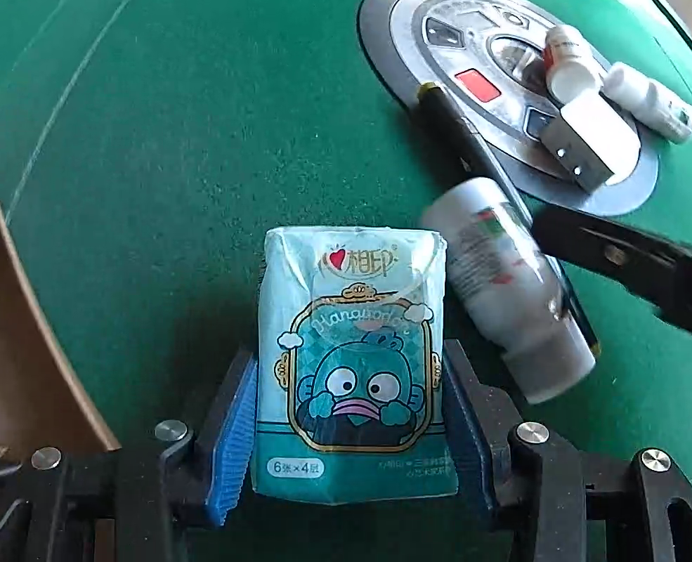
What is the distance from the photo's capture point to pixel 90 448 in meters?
0.110

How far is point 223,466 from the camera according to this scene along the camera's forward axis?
74 millimetres

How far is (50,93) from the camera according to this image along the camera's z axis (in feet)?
0.528

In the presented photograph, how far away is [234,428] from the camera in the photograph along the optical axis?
0.084 meters

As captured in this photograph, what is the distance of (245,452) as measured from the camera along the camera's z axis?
8.8cm

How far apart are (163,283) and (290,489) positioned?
84mm

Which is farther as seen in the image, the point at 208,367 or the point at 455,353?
the point at 208,367

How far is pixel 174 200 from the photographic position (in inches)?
6.07

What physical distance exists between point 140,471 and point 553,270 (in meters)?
0.141

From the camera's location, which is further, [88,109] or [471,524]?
[88,109]

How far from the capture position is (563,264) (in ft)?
0.596

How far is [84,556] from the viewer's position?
56 millimetres

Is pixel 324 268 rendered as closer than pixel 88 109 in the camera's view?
Yes

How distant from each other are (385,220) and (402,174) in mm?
27

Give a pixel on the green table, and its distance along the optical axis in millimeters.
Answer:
(185, 84), 178 millimeters

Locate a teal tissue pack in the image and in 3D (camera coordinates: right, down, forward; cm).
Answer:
(354,357), at (0.2, 1.9, 10.4)

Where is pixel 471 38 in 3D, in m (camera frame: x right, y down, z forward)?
(0.082, -0.158, 0.243)

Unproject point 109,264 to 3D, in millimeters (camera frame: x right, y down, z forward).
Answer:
(-85, -5, 139)

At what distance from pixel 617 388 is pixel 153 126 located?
0.235 meters
